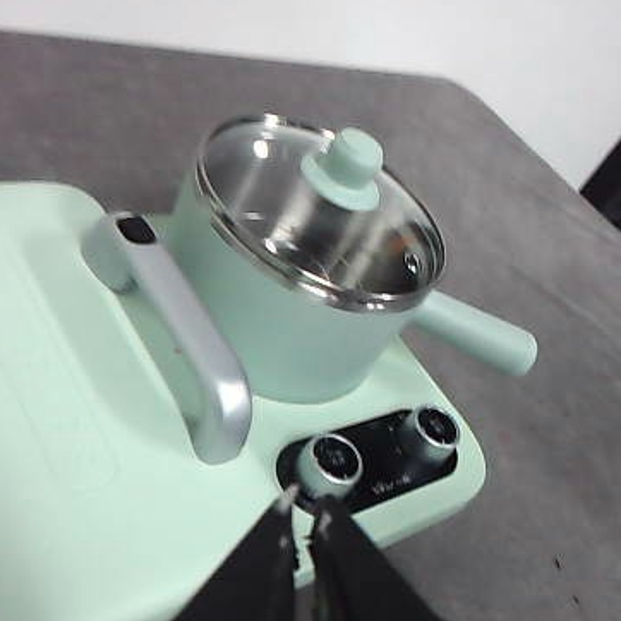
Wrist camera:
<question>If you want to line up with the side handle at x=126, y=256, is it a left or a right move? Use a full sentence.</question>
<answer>In this image, the side handle at x=126, y=256 sits on the gripper's left.</answer>
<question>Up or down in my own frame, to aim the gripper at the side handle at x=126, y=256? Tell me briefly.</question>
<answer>It's down.</answer>
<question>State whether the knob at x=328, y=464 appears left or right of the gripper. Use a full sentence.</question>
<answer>The lateral correction needed for the knob at x=328, y=464 is to the right.</answer>
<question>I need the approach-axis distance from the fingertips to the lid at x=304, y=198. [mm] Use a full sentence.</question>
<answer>To be level with the lid at x=304, y=198, the gripper must still advance 340 millimeters.</answer>
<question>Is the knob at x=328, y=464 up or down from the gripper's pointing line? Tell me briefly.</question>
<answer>The gripper should go down.</answer>
